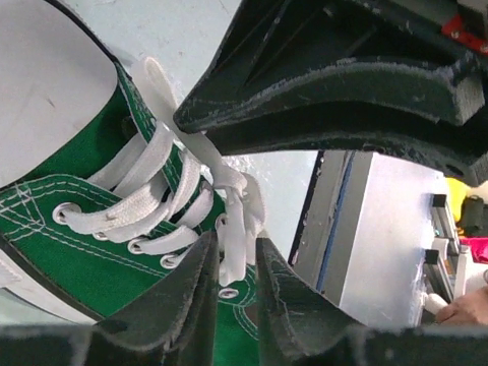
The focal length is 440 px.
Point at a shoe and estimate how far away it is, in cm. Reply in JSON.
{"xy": [59, 190], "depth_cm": 14.8}
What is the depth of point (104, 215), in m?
0.151
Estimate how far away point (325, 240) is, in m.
0.436
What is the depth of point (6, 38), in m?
0.131
